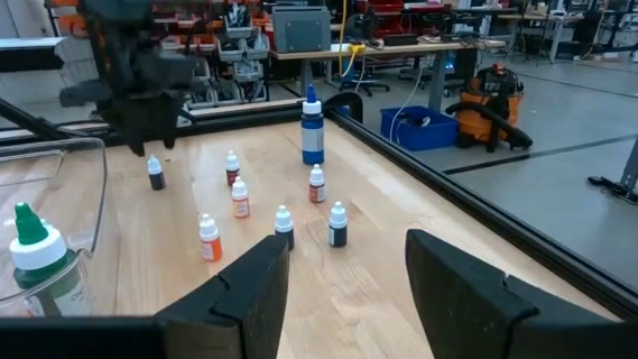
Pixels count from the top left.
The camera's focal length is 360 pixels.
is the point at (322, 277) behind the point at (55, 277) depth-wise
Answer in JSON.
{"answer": true}
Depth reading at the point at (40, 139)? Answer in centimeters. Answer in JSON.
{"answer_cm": 64.5}
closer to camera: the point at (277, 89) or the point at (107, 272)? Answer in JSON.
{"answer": "point at (107, 272)"}
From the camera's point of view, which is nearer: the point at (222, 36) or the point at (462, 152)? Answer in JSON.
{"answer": "point at (222, 36)"}
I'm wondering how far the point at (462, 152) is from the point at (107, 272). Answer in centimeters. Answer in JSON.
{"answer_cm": 295.2}
